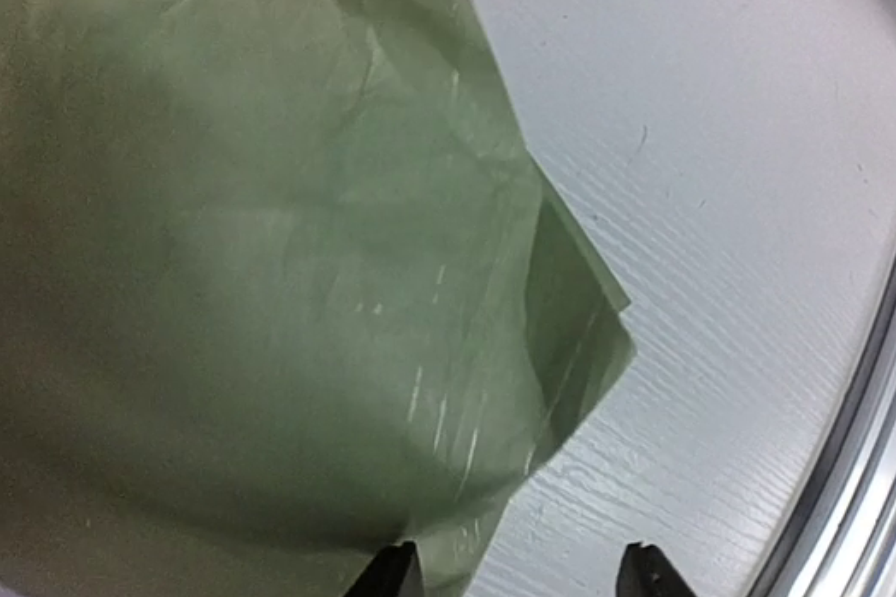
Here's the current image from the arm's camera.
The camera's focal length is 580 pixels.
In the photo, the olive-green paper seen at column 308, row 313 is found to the left of the gripper.
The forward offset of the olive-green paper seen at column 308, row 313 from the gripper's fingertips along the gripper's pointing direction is 6.2 cm.
